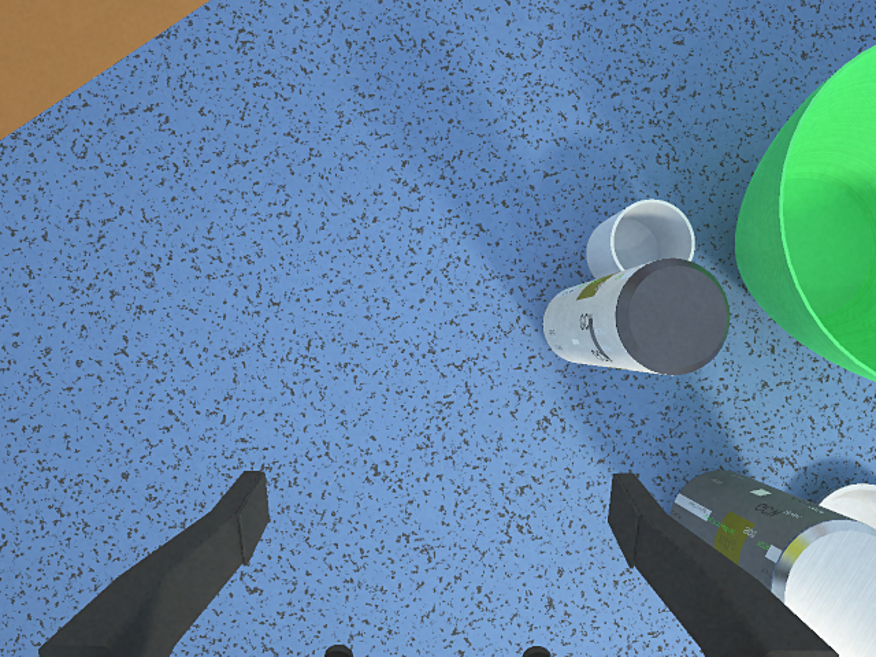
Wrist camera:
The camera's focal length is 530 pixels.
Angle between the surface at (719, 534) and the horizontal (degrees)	90
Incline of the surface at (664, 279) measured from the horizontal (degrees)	0
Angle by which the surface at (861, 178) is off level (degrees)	58
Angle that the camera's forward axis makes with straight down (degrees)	4
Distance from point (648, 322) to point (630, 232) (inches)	6.2
